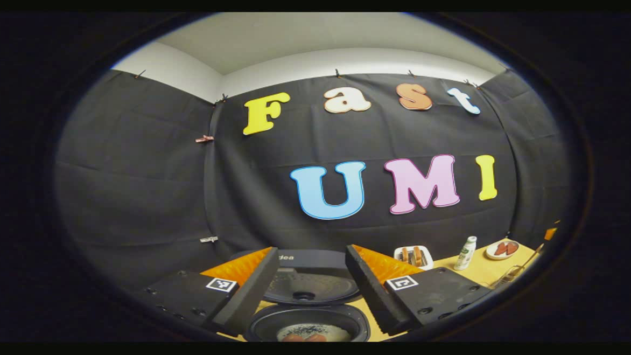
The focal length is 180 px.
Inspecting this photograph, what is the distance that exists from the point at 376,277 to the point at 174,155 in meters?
0.991

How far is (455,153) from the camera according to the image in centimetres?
55.3

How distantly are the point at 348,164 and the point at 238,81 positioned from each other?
3.494 ft

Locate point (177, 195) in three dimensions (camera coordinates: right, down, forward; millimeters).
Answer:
(-700, 102, 662)

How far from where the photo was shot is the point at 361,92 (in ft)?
2.380

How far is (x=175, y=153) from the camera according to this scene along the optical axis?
675 mm

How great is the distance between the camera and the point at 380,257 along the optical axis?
10.8cm

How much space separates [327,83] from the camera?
768 millimetres

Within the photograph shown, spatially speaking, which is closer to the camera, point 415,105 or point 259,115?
point 415,105

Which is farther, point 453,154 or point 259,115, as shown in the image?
point 259,115

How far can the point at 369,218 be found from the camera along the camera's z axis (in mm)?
658

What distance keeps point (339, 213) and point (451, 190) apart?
0.510 metres

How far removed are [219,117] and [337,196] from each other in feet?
2.831

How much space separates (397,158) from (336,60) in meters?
0.788

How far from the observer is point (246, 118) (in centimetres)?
84.2

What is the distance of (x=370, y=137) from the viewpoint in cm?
69.2

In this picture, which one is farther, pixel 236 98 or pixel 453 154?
pixel 236 98

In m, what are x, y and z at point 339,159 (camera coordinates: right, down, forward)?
(0.100, -0.086, 0.703)

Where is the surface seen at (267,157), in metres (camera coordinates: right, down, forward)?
(-0.220, -0.108, 0.769)

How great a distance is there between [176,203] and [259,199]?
1.499 feet

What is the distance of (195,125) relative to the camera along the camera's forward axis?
811 millimetres
